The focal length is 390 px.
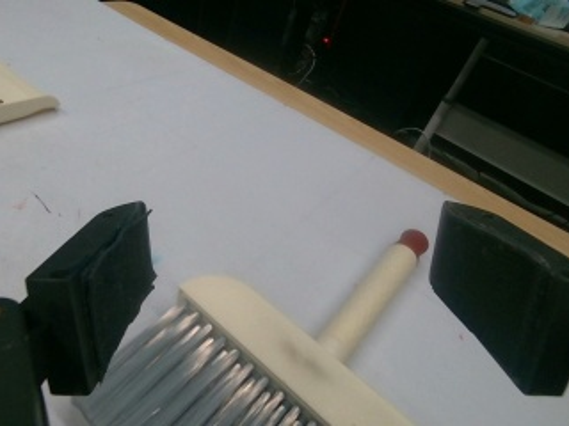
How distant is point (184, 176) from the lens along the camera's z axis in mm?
307

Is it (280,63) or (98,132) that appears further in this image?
(280,63)

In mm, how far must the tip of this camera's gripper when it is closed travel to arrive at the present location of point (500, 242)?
53

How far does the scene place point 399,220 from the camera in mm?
341

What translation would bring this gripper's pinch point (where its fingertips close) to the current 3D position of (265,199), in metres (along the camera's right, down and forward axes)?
(-0.017, -0.017, 0.201)

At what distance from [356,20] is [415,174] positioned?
1.596 meters

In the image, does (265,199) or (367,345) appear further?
(265,199)

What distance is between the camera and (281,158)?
364 mm

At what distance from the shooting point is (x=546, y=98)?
138.6 cm

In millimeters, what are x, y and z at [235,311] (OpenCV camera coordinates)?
(-26, 51, 201)

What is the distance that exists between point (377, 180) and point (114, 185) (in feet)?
0.787

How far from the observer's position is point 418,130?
1688mm

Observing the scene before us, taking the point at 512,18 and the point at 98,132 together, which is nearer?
the point at 98,132

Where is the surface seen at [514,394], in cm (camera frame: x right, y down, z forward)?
(14.0, 11.1, 24.2)

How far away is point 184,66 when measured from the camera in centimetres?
45.7

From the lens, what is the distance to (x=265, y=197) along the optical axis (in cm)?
31.5

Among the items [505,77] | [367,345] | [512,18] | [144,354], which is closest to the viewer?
[144,354]

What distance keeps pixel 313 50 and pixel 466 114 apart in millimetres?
785

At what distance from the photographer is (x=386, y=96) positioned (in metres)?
1.770

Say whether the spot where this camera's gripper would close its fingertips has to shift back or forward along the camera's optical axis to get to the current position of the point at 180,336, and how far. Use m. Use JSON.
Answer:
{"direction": "forward", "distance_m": 0.076}

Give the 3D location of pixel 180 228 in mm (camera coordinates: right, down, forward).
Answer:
(-73, 10, 265)

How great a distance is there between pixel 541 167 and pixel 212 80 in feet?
4.808

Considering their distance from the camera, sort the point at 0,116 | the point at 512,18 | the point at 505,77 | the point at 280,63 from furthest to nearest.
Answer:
1. the point at 280,63
2. the point at 505,77
3. the point at 512,18
4. the point at 0,116

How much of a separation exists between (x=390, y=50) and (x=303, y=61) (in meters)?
0.412

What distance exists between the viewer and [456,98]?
1.532m

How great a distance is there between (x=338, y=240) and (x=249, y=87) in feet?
0.811

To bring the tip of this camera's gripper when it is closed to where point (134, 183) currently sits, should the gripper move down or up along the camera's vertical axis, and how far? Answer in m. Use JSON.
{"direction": "up", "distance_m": 0.029}
